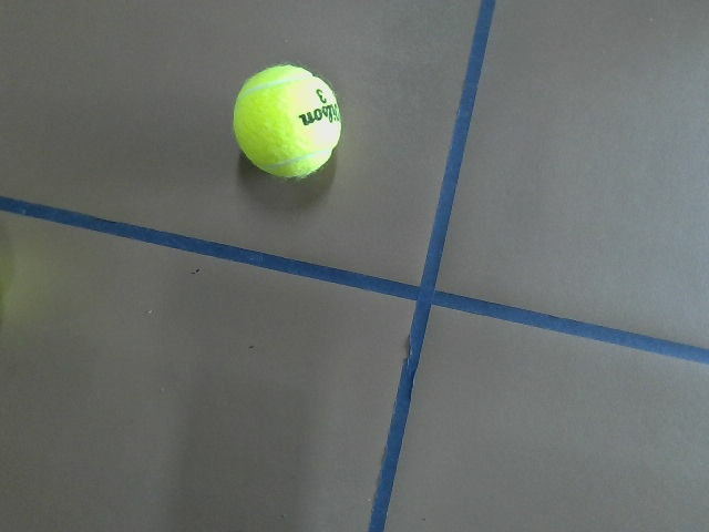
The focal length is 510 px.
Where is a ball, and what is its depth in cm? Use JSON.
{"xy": [286, 111], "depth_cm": 29.8}
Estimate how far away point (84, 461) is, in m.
0.350
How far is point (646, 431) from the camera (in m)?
0.347
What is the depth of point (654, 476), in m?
0.345
